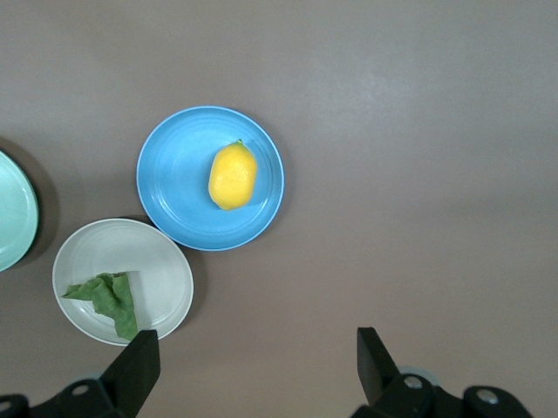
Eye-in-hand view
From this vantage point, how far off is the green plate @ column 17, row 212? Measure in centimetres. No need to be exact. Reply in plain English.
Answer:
46 cm or so.
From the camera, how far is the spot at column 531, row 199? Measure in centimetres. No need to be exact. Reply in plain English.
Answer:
It's about 51 cm away.
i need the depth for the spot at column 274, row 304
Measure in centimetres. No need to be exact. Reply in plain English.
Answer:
About 53 cm.
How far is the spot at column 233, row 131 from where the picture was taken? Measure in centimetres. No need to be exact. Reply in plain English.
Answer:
Around 46 cm.
